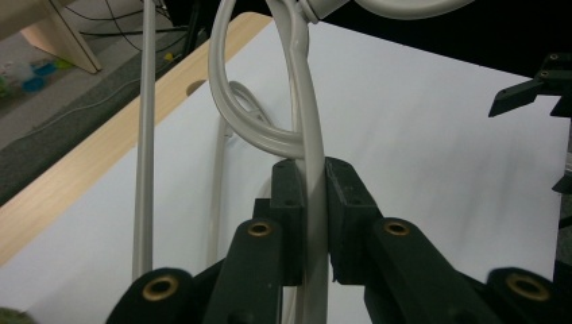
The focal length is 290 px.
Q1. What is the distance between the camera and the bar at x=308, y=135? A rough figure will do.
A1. ~9 centimetres

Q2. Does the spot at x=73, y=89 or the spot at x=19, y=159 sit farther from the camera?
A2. the spot at x=73, y=89

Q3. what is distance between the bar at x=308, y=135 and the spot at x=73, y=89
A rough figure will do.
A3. ~179 centimetres

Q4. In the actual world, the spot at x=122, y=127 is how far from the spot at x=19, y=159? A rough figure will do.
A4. ~119 centimetres

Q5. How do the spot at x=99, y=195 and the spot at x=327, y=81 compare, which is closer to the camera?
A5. the spot at x=99, y=195

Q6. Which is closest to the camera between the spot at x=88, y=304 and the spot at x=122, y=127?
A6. the spot at x=88, y=304

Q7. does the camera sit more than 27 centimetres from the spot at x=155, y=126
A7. yes

